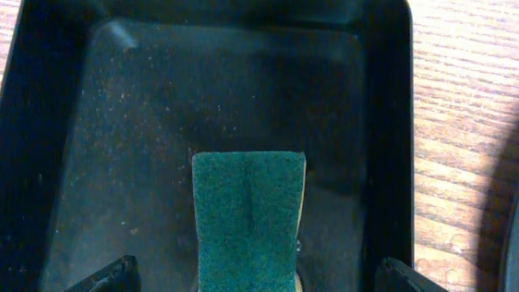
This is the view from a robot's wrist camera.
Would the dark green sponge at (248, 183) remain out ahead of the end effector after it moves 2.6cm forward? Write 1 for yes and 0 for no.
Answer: 1
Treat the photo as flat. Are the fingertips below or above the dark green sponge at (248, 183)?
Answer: below
